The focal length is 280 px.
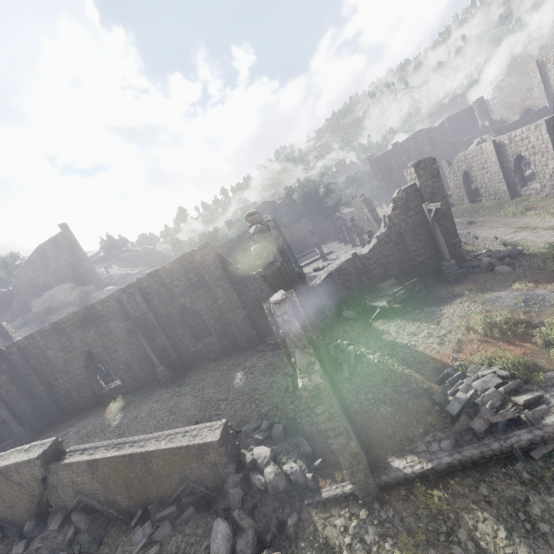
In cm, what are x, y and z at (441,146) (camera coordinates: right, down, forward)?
(2998, -2381, 5062)

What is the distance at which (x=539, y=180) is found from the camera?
23.0 metres

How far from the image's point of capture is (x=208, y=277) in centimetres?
1750

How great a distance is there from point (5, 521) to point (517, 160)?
39241mm

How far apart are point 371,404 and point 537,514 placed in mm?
4495

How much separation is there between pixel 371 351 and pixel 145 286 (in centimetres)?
1419

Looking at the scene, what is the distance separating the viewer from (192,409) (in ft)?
45.0

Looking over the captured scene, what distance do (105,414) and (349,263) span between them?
1808 cm

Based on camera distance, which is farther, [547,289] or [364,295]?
[364,295]

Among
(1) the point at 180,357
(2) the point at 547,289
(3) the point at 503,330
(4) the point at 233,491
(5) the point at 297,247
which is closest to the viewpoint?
(4) the point at 233,491

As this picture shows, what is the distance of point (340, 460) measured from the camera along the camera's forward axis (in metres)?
7.26

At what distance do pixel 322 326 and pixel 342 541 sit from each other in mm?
10119

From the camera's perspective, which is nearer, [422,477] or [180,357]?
[422,477]

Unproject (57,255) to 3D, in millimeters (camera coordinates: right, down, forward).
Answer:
(-37332, -3608, 47125)

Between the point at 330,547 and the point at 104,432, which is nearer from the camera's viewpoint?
the point at 330,547

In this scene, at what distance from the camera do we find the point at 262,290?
18.0 meters

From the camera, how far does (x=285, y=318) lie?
309 inches

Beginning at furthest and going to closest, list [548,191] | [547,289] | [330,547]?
[548,191] > [547,289] > [330,547]

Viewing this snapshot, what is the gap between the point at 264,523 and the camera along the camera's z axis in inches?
311

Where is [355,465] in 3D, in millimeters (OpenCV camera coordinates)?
(2058, 4946, 7277)

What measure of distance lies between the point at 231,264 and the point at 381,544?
14279 millimetres

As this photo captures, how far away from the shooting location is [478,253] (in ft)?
60.6

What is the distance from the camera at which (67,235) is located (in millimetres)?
47844
